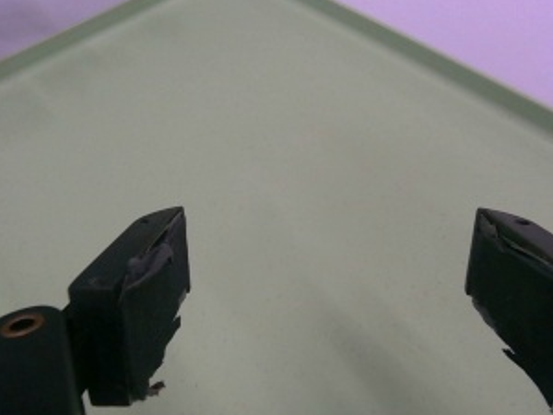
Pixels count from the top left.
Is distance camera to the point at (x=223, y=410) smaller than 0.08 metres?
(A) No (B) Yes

(A)

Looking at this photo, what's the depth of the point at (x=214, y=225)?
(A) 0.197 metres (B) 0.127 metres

(A)

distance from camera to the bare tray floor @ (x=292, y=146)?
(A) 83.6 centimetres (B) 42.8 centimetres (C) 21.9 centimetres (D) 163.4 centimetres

(C)

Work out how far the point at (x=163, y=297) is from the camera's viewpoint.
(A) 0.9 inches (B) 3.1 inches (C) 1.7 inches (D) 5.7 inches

(B)

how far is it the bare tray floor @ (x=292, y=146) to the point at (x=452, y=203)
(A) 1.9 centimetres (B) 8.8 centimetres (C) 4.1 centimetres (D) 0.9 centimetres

(B)

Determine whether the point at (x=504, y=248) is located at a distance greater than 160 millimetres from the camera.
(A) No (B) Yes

(A)

